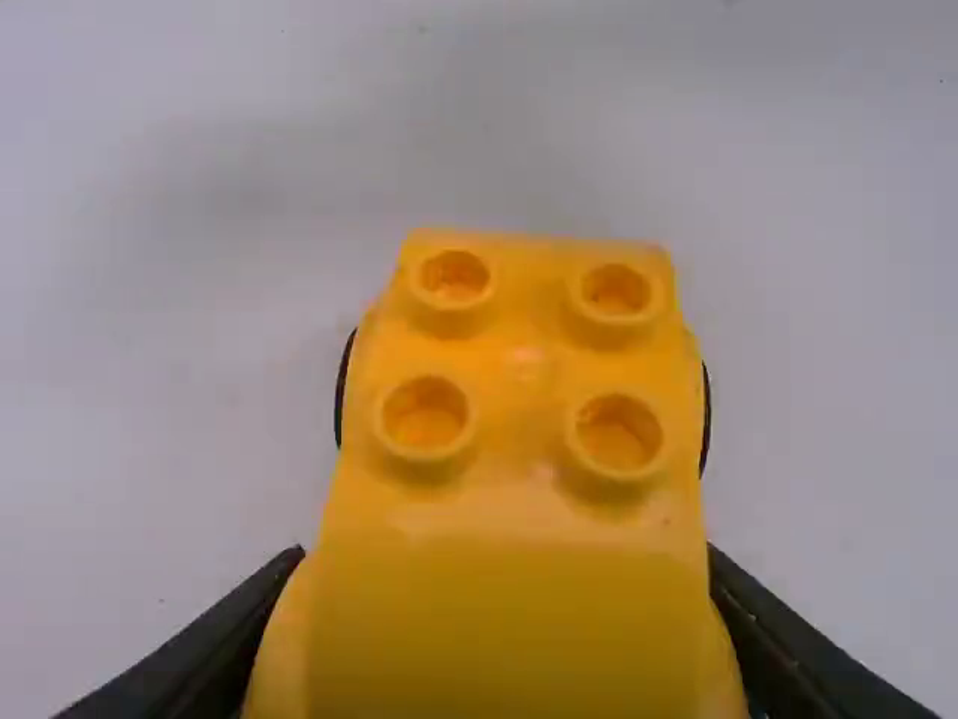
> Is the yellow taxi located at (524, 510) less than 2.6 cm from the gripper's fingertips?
No.
